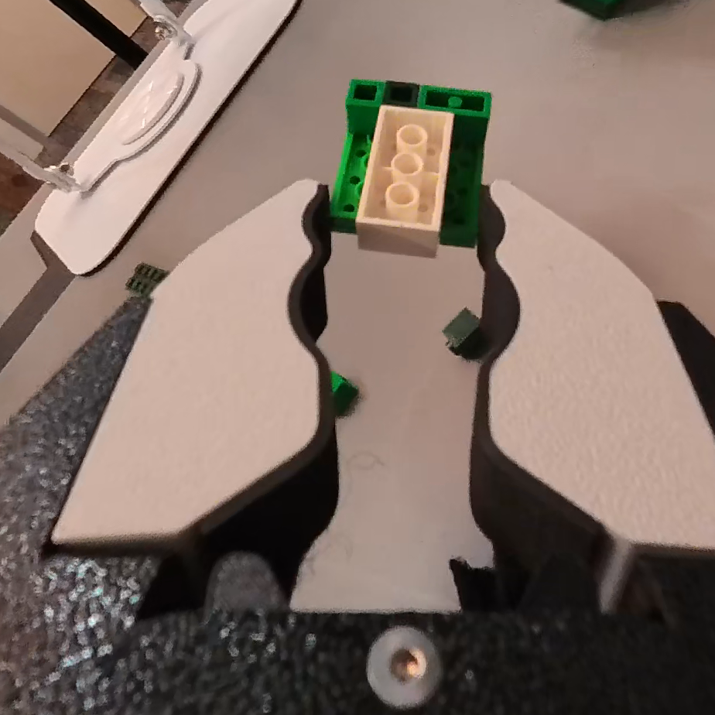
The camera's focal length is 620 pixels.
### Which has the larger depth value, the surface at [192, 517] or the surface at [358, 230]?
The surface at [358, 230]

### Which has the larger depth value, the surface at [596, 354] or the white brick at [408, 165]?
The white brick at [408, 165]

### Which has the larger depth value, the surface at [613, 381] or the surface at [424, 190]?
The surface at [424, 190]

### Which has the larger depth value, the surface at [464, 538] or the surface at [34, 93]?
The surface at [34, 93]

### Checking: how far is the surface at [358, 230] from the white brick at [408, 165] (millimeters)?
19 mm

